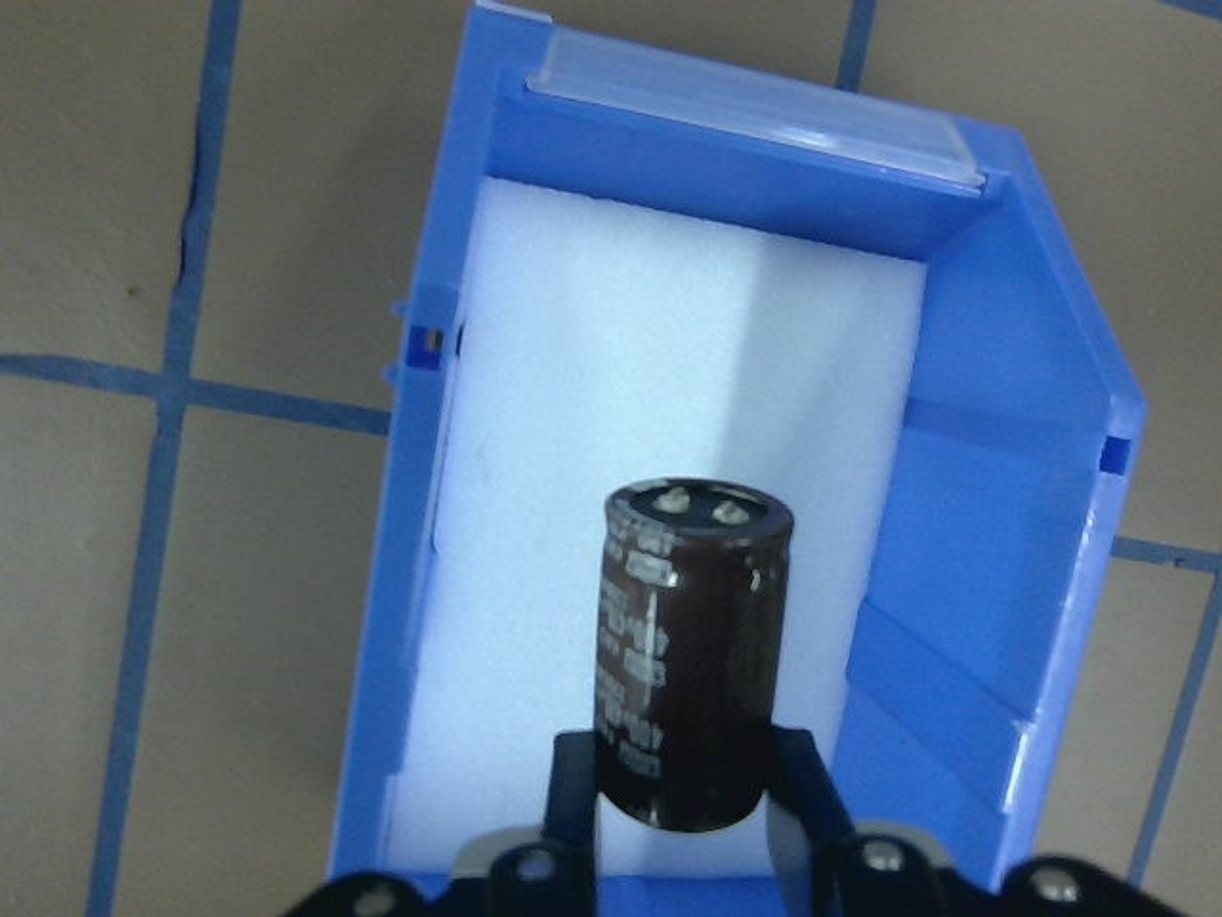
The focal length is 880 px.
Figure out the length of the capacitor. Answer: Approximately 6.0 cm.
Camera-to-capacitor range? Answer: Approximately 14.4 cm.
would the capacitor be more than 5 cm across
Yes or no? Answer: No.
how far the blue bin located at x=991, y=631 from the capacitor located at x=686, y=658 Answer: Approximately 20.0 cm.
